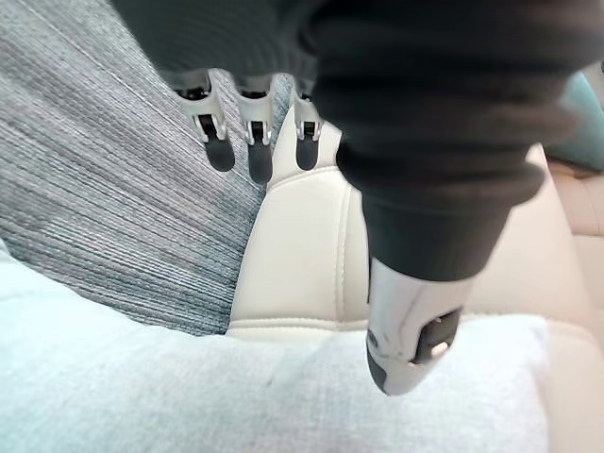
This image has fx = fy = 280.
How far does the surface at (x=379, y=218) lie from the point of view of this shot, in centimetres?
Approx. 6.1 centimetres
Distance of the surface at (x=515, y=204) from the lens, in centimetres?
Approx. 5.5 centimetres
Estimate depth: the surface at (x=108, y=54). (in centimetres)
Approx. 31.9 centimetres
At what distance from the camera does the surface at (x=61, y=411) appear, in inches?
Approx. 3.7 inches
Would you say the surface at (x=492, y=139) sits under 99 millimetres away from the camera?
Yes
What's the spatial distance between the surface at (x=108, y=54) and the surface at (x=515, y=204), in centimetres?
Approx. 42.0 centimetres
